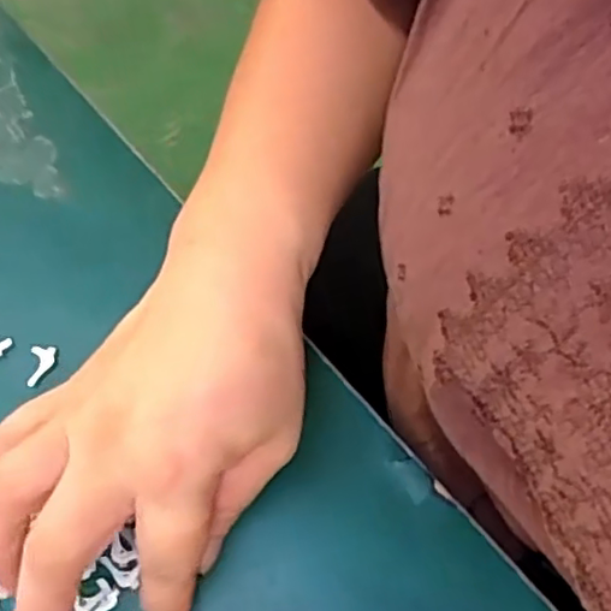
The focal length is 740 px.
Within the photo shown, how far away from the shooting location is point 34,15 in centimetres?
125.9

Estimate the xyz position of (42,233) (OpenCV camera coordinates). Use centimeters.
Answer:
(-11.6, -3.2, 33.5)

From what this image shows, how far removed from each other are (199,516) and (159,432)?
31 mm

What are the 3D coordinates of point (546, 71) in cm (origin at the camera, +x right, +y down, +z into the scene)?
(6.1, -5.9, 18.5)

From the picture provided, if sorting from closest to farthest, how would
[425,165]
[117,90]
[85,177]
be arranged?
[425,165] → [85,177] → [117,90]

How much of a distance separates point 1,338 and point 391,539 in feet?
0.587

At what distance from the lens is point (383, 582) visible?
0.923ft

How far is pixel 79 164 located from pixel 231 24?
1.049 metres

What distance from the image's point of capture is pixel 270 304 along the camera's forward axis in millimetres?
253

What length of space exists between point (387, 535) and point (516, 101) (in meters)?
0.173

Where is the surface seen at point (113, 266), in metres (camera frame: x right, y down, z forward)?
(-0.084, -0.017, 0.329)

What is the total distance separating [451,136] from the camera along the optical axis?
214 mm

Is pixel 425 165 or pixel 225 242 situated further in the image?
pixel 225 242

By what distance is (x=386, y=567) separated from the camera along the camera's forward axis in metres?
0.284

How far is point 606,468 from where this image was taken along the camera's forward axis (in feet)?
0.614

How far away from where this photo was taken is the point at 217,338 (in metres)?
0.243

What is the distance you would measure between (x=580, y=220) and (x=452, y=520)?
14.9 cm

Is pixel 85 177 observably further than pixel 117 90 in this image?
No

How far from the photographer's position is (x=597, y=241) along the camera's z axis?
0.181 metres

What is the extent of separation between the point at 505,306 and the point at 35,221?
22.4cm

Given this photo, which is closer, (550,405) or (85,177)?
(550,405)

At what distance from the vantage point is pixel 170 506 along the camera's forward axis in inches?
9.09

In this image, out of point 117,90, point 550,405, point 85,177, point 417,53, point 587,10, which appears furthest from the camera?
point 117,90
